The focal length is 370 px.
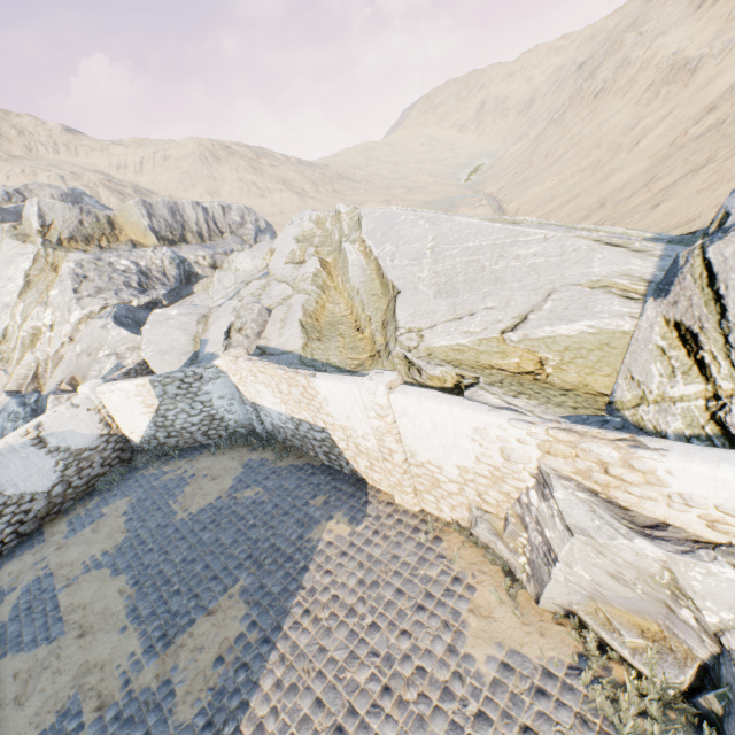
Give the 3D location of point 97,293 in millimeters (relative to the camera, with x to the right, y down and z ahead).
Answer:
(-15466, -4236, 21016)

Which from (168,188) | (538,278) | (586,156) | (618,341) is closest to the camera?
(618,341)

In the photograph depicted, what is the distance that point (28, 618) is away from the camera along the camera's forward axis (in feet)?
28.0

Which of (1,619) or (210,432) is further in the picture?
(210,432)

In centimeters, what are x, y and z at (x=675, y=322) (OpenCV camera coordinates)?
(467, -69, 557)

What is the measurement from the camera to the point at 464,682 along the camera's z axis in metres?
5.26

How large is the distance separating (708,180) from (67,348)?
43.2m

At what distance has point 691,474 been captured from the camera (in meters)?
4.01

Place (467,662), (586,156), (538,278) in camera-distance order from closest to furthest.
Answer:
(467,662), (538,278), (586,156)

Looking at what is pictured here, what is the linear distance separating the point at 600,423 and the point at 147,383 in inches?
519

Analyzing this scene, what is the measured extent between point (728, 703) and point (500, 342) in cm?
602

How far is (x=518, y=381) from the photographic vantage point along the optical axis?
7.70m

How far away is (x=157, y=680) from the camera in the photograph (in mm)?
6473

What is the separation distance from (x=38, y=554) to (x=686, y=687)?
1475cm

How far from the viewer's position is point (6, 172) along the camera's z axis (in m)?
59.6

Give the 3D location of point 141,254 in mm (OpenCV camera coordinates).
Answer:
(-15428, -7734, 25125)

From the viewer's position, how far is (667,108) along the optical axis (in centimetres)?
4122

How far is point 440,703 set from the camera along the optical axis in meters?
5.13

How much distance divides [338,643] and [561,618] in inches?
142

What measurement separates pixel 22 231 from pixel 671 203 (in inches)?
1918

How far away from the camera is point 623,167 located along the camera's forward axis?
38.9 meters

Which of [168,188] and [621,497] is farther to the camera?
[168,188]
